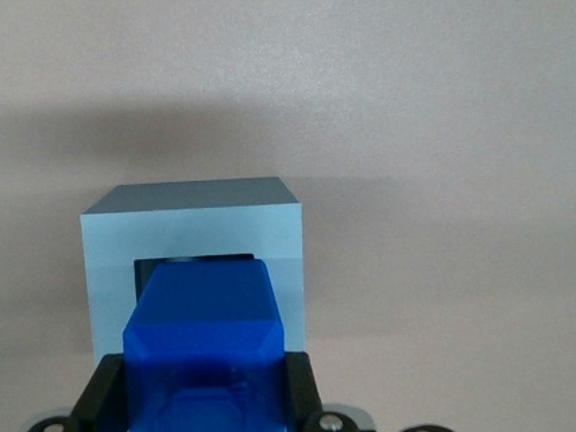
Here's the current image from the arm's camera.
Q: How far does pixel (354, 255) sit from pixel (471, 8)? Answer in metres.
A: 0.151 metres
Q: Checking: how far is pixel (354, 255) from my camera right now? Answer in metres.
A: 0.306 metres
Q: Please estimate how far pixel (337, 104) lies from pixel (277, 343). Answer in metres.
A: 0.169 metres
